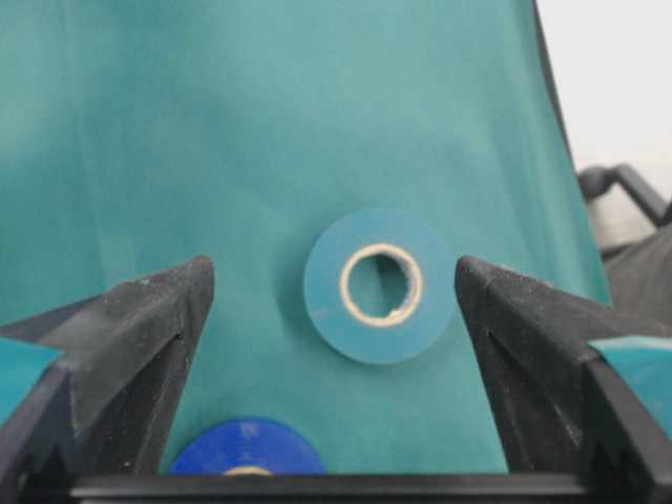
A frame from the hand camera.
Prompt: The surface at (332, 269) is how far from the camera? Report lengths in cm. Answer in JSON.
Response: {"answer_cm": 31.3}

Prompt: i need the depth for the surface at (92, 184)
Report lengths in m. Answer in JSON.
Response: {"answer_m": 0.324}

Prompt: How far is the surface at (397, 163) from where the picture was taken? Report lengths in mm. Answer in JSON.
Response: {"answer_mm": 337}

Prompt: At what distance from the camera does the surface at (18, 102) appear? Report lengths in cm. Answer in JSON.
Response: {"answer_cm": 32.5}

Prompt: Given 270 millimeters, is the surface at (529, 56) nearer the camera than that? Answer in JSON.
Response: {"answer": false}

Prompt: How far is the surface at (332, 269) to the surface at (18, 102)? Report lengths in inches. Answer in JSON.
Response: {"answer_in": 6.8}

